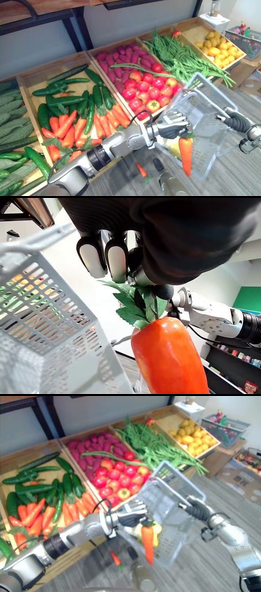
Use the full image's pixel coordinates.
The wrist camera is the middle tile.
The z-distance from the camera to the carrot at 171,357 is 0.102 m.
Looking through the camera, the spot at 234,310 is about 0.268 m away.
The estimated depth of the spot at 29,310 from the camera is 0.260 m.
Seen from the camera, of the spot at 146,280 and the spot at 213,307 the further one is the spot at 213,307.
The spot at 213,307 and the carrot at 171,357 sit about 0.213 m from each other.
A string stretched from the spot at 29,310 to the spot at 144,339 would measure 0.273 m.
